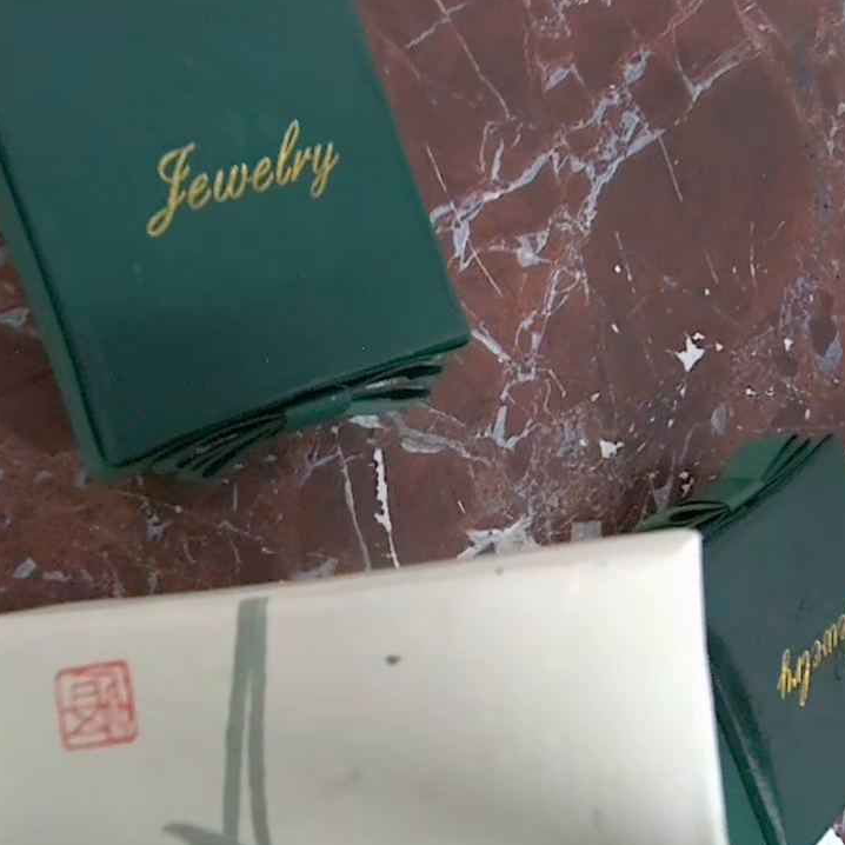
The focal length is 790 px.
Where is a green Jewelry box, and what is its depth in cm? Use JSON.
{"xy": [167, 99], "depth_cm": 15.2}
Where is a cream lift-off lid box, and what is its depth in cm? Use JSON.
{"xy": [347, 825], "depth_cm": 8.8}
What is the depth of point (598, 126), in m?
0.256
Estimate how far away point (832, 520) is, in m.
0.228
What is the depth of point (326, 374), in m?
0.161
